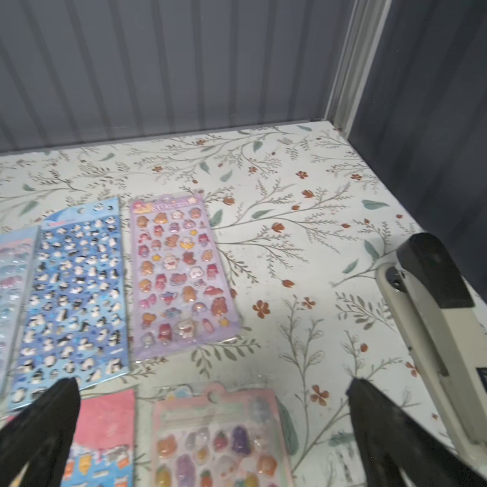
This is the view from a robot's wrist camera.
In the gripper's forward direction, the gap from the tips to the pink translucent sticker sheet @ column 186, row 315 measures 14 cm.
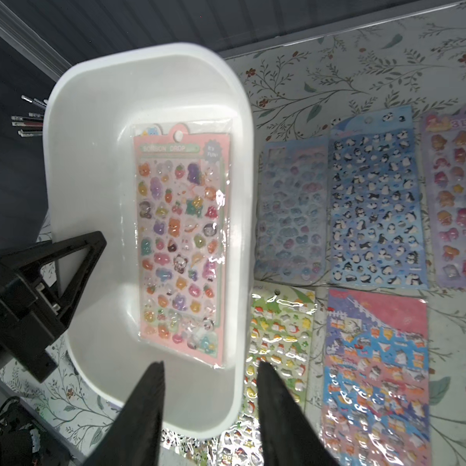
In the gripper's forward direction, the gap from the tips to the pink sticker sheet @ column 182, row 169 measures 16 cm.
